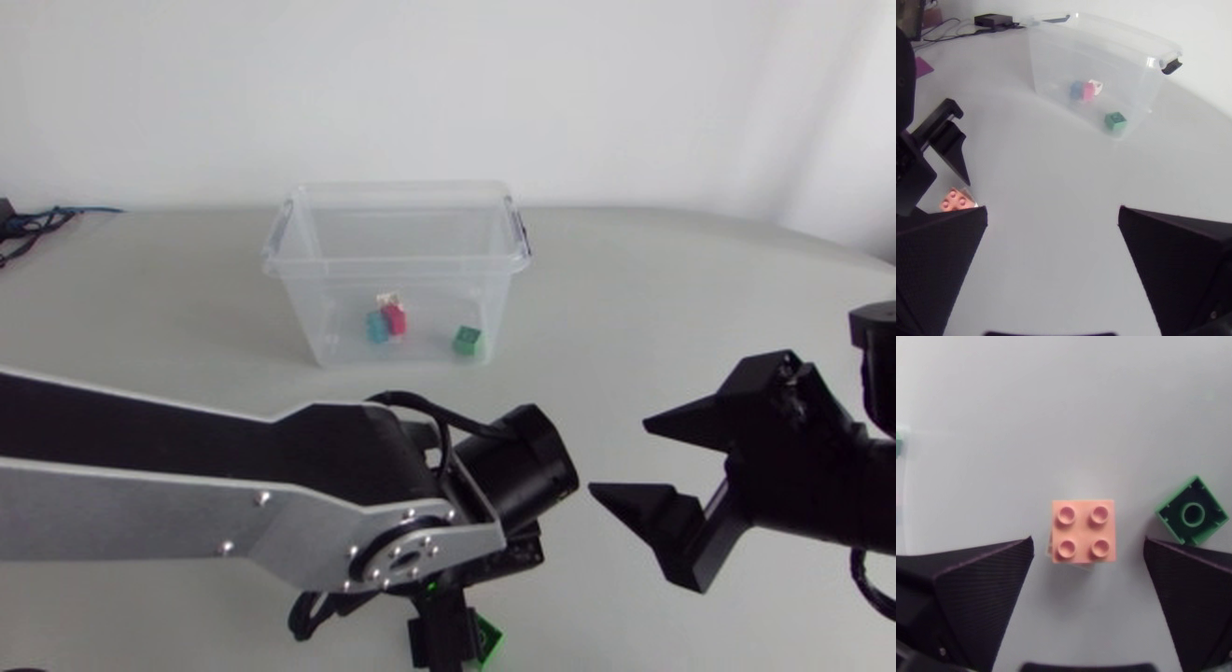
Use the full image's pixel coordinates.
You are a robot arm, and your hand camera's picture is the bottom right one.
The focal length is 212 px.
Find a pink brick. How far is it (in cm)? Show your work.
Location: (1082, 530)
Edge pixels: (1051, 532), (1115, 532)
Size in pixels = 1115 − 1051 = 64 px
Physical size ≈ 3.1 cm
Depth = focal length × physical size ÷ size in pixels = 212 × 3.1 ÷ 64 = 10.3 cm
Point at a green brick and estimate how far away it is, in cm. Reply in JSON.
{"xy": [1193, 515], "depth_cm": 10.8}
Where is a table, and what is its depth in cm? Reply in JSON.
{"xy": [1077, 411], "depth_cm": 14.4}
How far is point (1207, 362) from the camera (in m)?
0.116
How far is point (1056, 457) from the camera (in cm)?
14.8
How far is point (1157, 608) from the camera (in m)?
0.129
